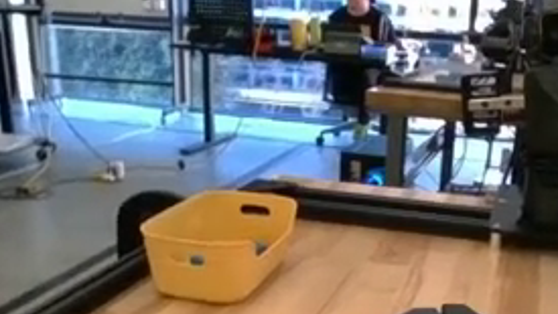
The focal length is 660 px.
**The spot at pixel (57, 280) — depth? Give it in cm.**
266.9 centimeters.

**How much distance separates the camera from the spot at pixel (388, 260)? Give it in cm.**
66.6 centimeters.

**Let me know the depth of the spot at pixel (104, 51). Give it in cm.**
548.5 centimeters.

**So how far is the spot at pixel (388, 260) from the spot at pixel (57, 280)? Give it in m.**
2.255 meters.

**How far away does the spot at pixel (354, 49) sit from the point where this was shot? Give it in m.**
4.318 meters.

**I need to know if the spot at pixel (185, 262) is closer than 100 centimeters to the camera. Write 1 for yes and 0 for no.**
1

